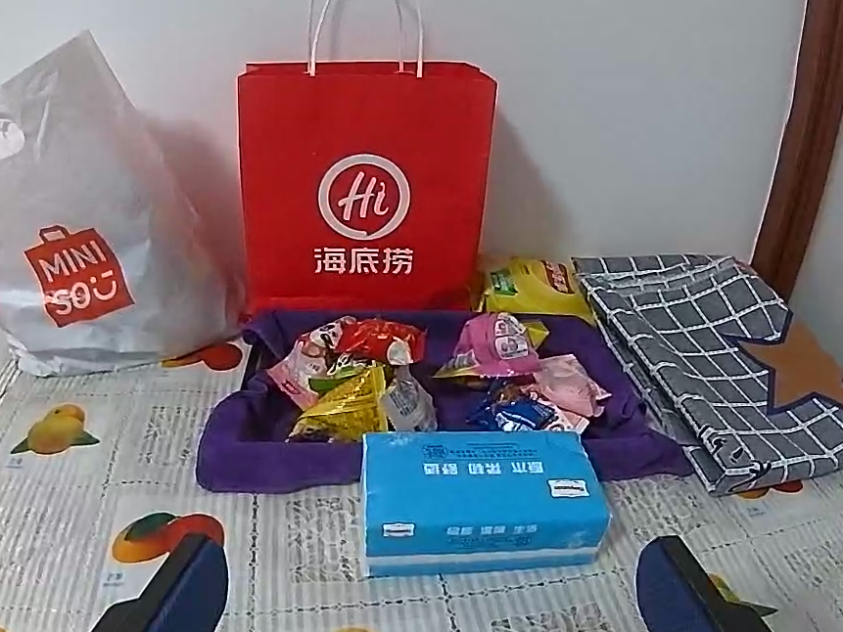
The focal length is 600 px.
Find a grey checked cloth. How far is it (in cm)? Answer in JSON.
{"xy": [679, 317], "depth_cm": 64.0}
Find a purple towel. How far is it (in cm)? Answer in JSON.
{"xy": [244, 454], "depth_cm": 41.7}
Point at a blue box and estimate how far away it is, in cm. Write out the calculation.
Pixel: (450, 503)
Edge pixels: (363, 504), (605, 498)
Apparent span = √((605 − 363)² + (504 − 498)²) = 242 px
True span ≈ 15.3 cm
Depth = focal length × true span ÷ apparent span = 600 × 15.3 ÷ 242 = 37.9 cm
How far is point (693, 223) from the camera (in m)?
0.736
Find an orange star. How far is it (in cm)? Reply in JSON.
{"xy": [804, 370], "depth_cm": 56.4}
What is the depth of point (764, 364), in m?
0.586
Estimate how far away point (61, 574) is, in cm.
34.2
